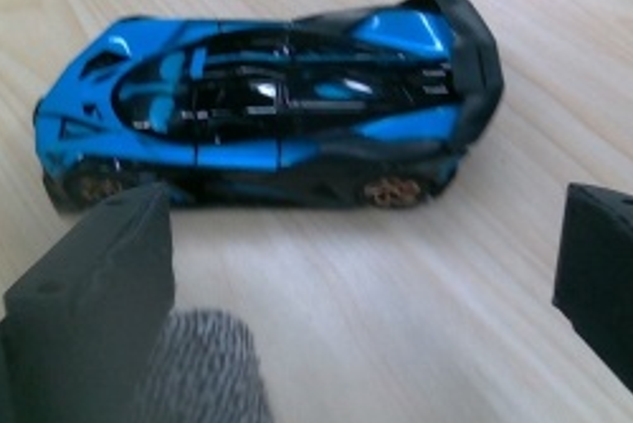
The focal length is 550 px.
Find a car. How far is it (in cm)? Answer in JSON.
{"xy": [325, 110], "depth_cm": 16.1}
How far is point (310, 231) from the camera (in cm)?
17.2
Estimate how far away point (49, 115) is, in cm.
18.0
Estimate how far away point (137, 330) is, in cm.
8.4
